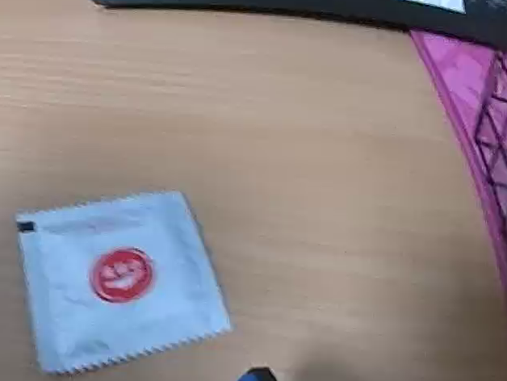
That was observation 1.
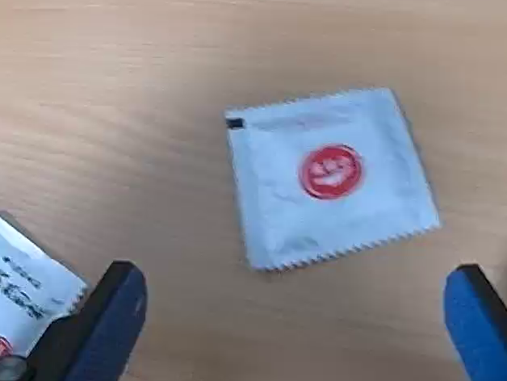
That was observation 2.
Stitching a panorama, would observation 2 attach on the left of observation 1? Yes.
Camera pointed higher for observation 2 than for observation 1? No.
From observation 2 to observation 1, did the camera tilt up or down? Up.
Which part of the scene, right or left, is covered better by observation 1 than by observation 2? Right.
